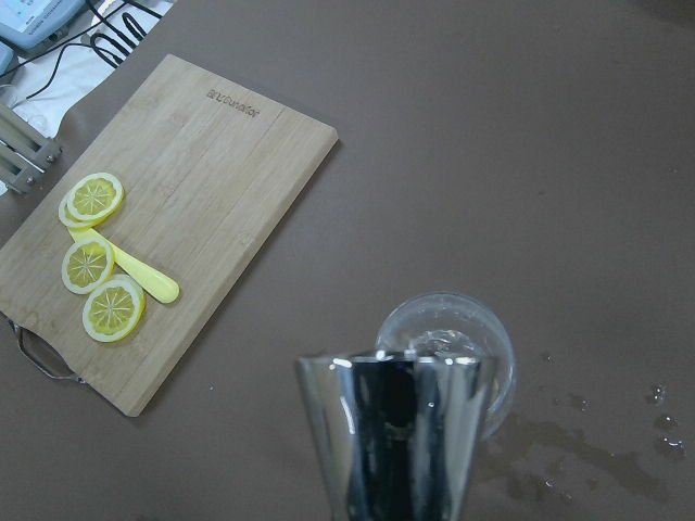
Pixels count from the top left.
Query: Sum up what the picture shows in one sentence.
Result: A shiny metal cup is seen near a clear glass on a brown table, with lemon slices on a wooden board to the left.
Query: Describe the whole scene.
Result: A wooden cutting board with lemon slices and a yellow utensil lies on a brown tabletop. A shiny metal cup is in the foreground, partly in front of a clear glass, with drops of liquid on the table to the right. Part of a light blue device, some black cables and a grey metal part show at the upper left.
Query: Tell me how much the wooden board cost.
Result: Can't tell from the photo.
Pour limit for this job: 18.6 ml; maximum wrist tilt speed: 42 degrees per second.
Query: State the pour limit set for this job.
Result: The pour limit is 18.6 ml.
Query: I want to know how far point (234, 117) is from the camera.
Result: approx. 531 millimeters
